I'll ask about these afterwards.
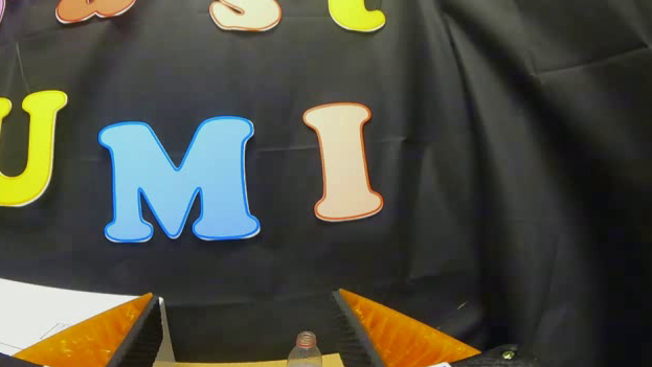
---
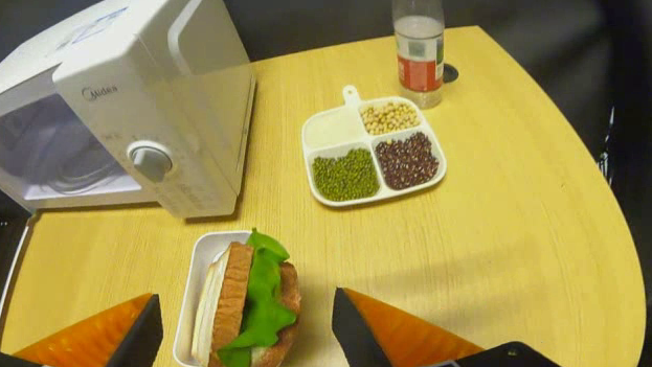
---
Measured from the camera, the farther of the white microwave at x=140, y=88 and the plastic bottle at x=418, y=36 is the plastic bottle.
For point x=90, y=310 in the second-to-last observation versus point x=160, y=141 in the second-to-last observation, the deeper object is point x=160, y=141 in the second-to-last observation.
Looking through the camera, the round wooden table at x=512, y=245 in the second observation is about 29 centimetres away.
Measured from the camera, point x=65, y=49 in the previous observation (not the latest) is 55 centimetres away.
